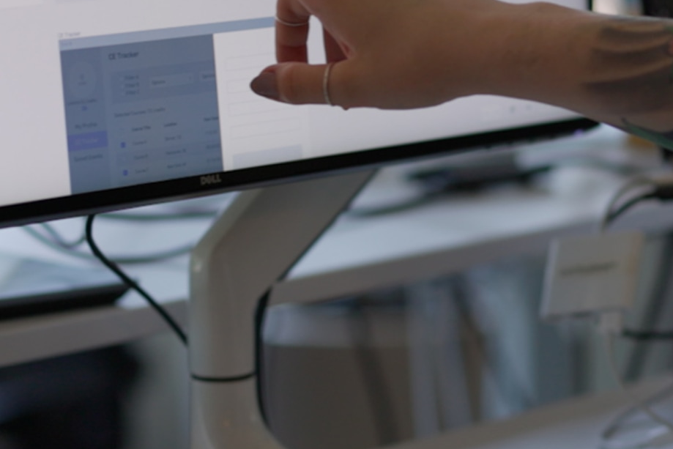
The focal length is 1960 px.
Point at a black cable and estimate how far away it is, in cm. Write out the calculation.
Location: (130, 281)
Opposite edges: (86, 217), (187, 345)
Size in pixels = sqrt((187 - 86)^2 + (345 - 217)^2) = 163 px
Actual size: about 9.9 cm
Distance = focal length * actual size / size in pixels = 1960 * 9.9 / 163 = 119.0 cm
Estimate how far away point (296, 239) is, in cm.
118.8
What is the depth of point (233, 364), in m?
1.173
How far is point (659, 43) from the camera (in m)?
1.035
